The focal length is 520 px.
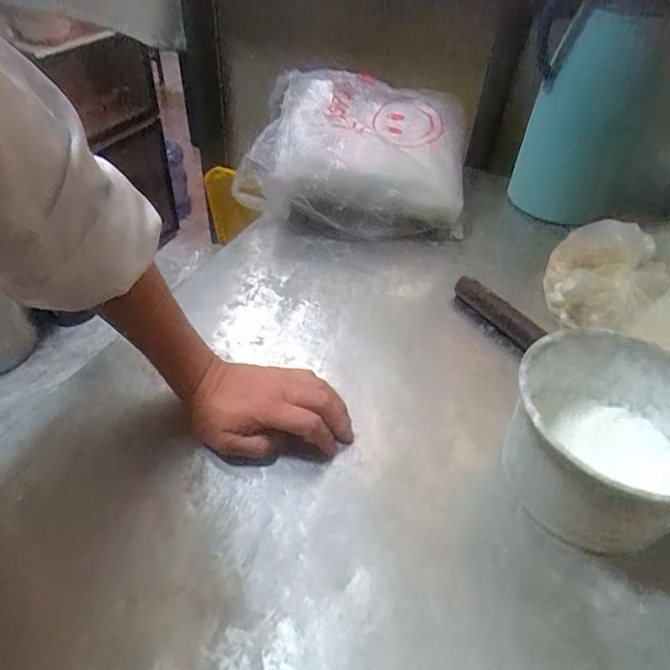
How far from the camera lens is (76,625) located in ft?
1.282

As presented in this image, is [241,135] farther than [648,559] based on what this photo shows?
Yes

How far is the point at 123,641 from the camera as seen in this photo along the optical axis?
1.119ft

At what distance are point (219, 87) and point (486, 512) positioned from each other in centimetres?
106.1

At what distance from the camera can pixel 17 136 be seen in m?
0.295

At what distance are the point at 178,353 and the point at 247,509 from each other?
0.461ft

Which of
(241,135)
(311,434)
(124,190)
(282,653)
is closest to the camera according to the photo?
(282,653)

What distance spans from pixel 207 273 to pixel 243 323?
0.100 meters

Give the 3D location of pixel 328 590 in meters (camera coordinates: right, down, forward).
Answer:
(-0.005, 0.181, 0.369)

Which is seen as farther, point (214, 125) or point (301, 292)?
point (214, 125)

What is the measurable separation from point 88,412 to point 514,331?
0.431 metres

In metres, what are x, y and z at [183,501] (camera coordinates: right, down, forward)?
(-0.121, 0.133, 0.417)

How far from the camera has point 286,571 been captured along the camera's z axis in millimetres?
378

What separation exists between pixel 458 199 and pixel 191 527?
52.7cm

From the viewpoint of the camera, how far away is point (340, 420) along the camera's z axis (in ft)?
1.504

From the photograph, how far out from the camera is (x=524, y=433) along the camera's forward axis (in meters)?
0.396

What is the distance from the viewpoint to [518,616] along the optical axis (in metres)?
0.361

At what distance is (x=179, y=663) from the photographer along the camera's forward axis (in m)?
0.333

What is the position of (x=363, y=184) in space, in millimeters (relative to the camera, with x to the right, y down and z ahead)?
(37, -194, 672)

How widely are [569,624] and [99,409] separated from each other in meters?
0.414

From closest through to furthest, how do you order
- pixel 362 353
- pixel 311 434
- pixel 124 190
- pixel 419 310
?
pixel 124 190 < pixel 311 434 < pixel 362 353 < pixel 419 310

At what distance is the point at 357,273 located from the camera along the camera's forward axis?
0.649 metres

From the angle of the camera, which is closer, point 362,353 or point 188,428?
point 188,428
